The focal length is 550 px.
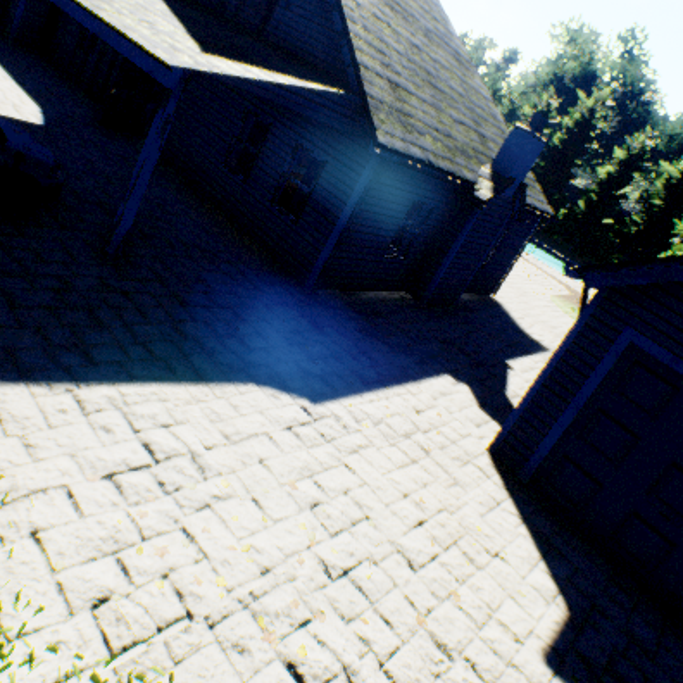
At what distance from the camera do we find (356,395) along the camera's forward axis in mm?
9036

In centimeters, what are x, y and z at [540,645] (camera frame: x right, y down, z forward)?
(213, 318, 650)

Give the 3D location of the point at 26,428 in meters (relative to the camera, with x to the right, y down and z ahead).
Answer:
(-3.01, 0.79, 5.46)

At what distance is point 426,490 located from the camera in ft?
25.7

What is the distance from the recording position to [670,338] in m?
7.83

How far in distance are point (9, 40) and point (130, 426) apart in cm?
1886

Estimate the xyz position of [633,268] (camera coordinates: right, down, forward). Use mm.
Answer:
(3984, -1038, 7464)

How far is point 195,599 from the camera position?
4947 mm

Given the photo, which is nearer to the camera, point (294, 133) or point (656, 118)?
point (294, 133)

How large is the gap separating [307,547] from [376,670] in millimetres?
1224

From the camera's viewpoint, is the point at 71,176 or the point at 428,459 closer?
the point at 428,459

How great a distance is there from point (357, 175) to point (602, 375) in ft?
19.0

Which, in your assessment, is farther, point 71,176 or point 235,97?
point 235,97

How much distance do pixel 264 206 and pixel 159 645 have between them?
9598 mm

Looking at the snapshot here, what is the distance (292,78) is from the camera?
9232 mm

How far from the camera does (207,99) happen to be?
44.2 feet

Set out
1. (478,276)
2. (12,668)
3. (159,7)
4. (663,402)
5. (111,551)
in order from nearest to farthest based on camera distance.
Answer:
1. (12,668)
2. (111,551)
3. (663,402)
4. (159,7)
5. (478,276)

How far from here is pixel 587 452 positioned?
8709 mm

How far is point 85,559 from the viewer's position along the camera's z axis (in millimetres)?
4744

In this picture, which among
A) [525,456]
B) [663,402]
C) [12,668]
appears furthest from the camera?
[525,456]

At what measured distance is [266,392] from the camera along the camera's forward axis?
7.90 m

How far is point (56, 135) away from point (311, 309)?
7536mm

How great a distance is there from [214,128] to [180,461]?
999 cm
